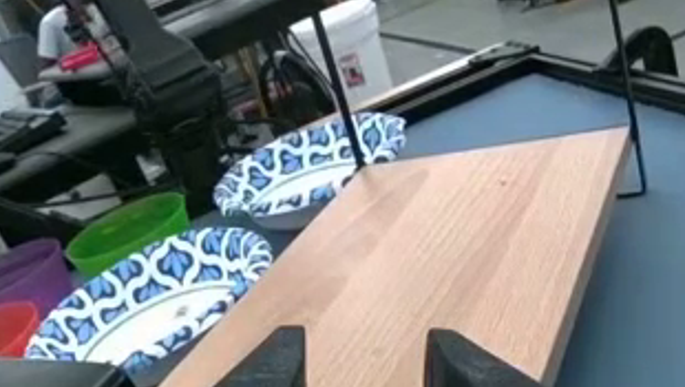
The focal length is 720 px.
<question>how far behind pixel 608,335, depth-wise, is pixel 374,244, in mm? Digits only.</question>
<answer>93</answer>
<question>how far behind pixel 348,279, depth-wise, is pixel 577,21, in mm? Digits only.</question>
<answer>4671</answer>
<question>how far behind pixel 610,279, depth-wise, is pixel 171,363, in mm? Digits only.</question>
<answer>69</answer>
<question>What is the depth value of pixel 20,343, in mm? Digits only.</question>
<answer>597</answer>
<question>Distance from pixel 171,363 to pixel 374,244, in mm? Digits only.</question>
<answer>166</answer>
